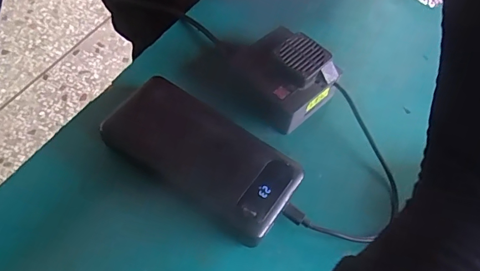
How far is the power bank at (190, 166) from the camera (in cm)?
32.8
